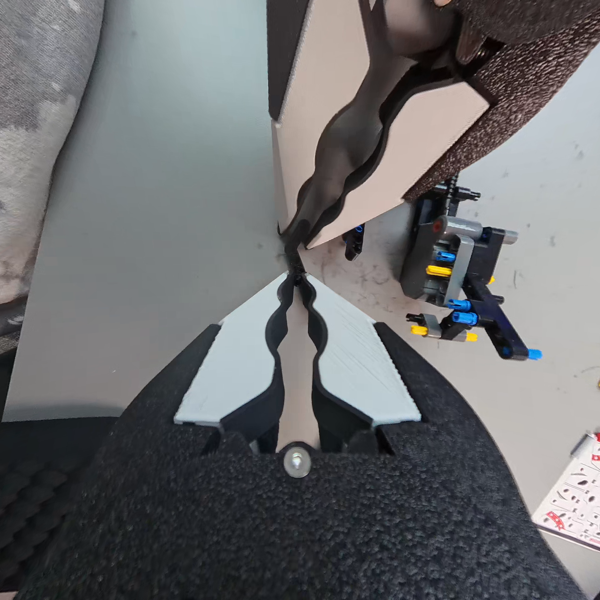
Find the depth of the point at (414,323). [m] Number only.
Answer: 0.185
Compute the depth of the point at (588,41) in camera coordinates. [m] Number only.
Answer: 0.069
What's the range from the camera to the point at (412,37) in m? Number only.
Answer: 0.086
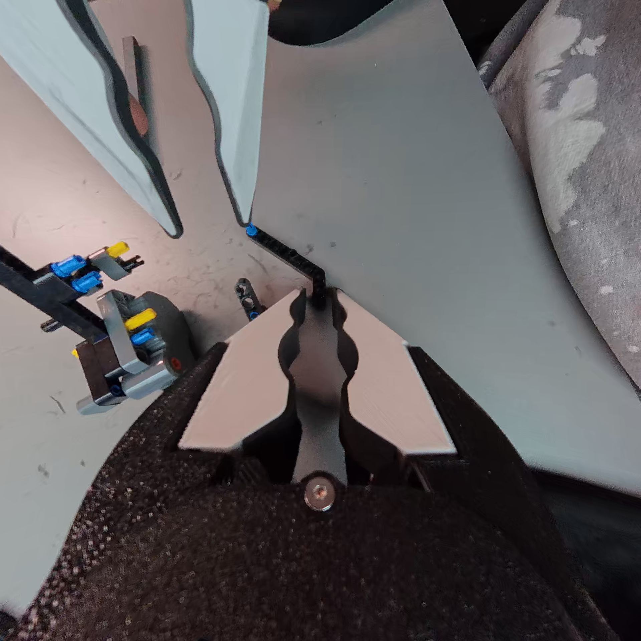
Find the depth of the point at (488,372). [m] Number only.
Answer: 0.142
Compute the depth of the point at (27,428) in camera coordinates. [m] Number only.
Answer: 0.155
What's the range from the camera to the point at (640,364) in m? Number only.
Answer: 0.122
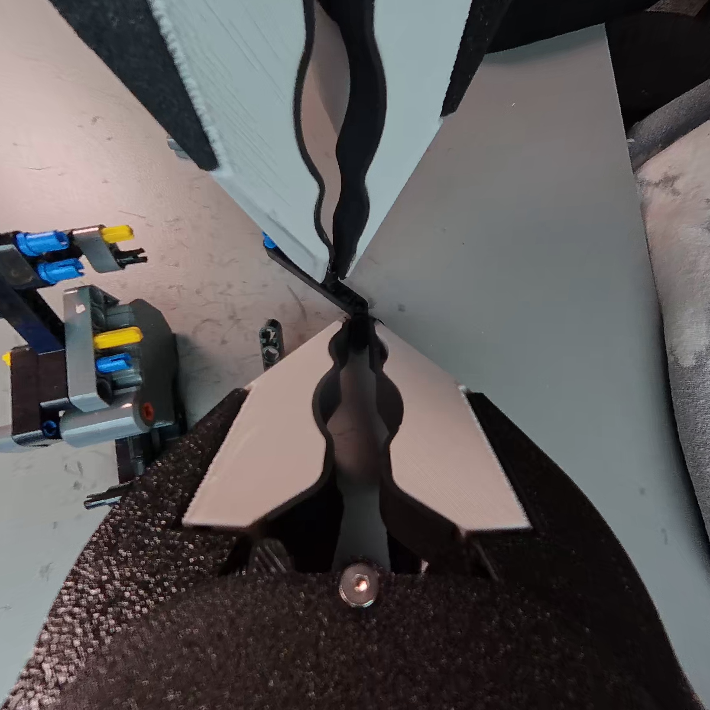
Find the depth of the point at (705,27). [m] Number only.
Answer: 0.300
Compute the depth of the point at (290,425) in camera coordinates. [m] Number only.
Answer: 0.085
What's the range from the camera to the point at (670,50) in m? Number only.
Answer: 0.289
